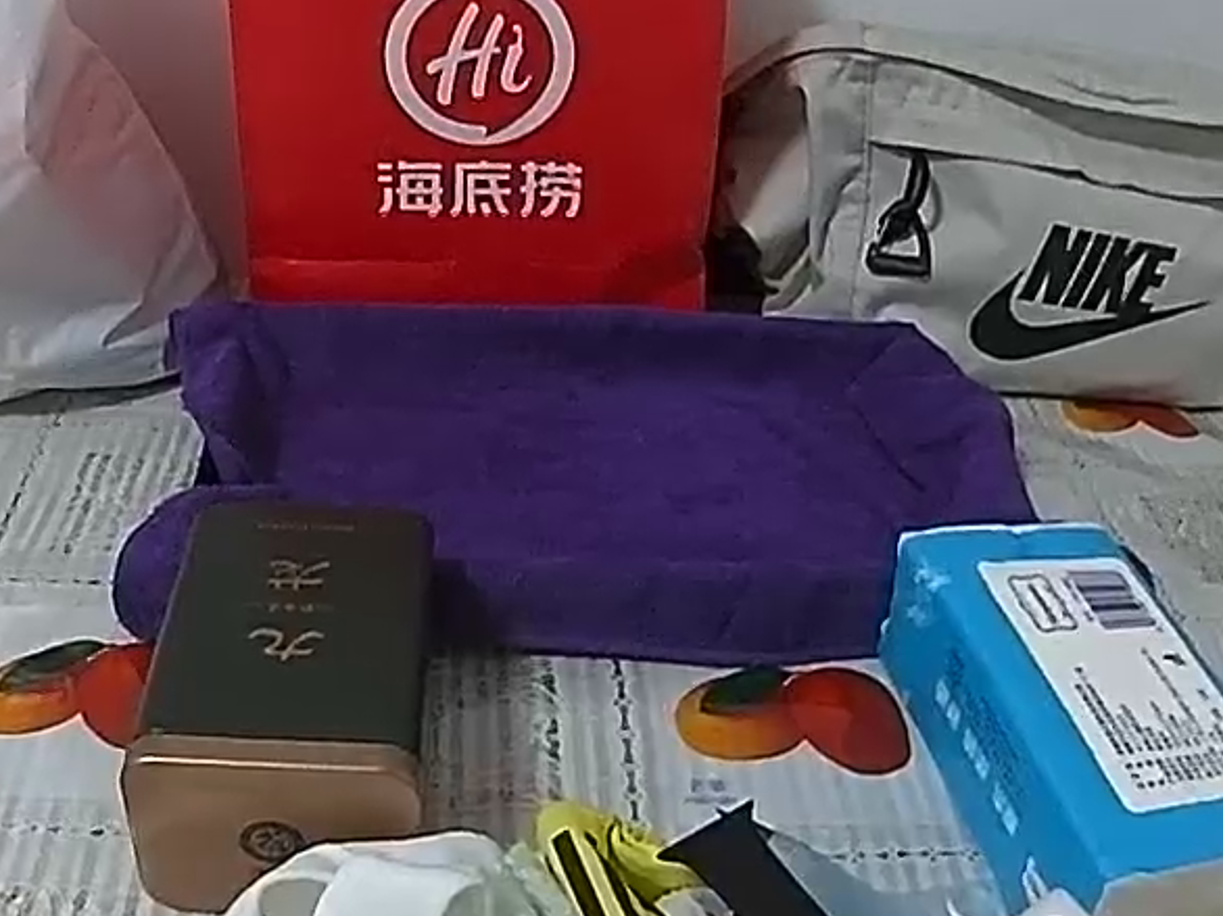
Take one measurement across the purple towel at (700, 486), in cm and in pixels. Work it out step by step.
Physical size ≈ 33.4 cm
Opposite edges: (206, 465), (1027, 501)
Apparent size = √((1027 - 206)² + (501 - 465)²) = 822 px
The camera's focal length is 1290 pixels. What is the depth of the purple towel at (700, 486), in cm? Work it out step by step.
Depth = focal length × physical size / apparent size = 1290 × 33.4 / 822 = 52.4 cm
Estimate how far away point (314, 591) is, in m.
0.385
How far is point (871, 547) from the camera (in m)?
0.509
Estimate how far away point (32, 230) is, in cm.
51.7
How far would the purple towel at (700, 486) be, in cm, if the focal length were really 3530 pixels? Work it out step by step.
Depth = focal length × physical size / apparent size = 3530 × 33.4 / 822 = 143.4 cm
